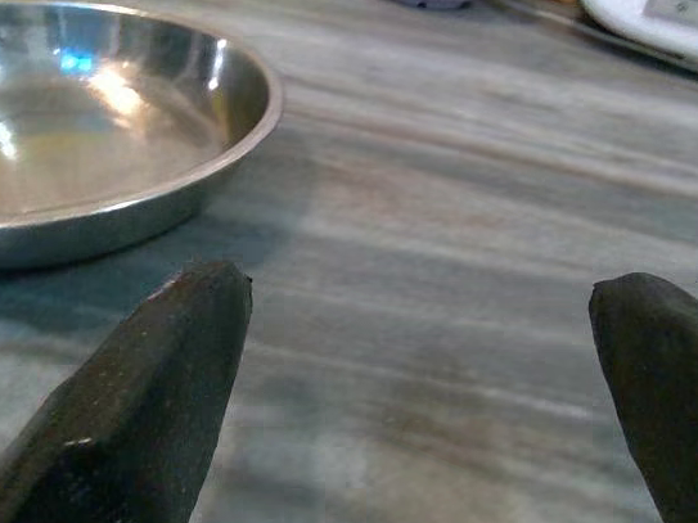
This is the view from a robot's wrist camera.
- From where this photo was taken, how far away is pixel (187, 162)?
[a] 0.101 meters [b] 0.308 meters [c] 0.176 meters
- c
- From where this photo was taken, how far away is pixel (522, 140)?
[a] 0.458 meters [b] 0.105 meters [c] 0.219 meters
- c
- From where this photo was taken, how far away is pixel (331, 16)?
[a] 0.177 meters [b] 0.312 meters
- b
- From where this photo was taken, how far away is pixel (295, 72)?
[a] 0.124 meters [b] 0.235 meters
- b
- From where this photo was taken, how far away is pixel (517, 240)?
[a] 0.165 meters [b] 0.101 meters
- a
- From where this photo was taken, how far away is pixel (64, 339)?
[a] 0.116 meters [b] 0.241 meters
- a
